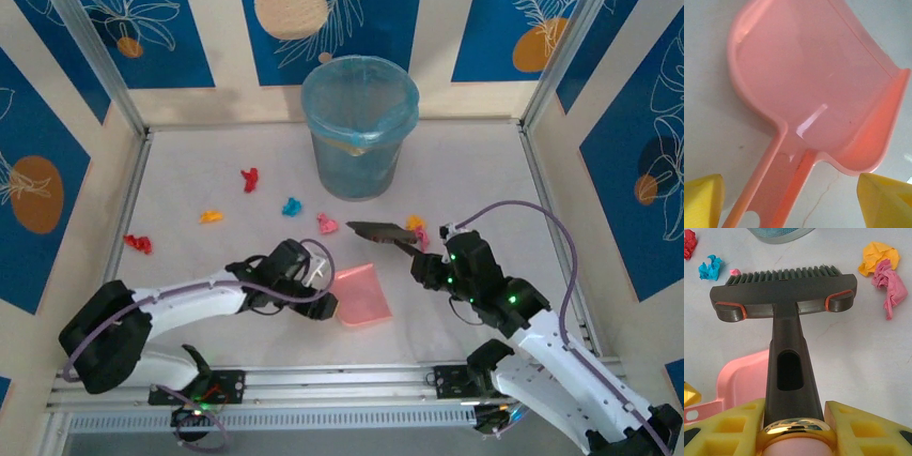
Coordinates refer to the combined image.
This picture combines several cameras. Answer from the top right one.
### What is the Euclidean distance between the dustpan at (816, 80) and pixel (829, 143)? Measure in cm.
5.2

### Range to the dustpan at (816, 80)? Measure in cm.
14.8

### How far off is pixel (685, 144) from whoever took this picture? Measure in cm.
10.6

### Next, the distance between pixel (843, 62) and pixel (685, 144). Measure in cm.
13.3

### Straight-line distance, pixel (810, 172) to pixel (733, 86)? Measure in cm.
8.5

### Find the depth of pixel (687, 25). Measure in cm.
10.6

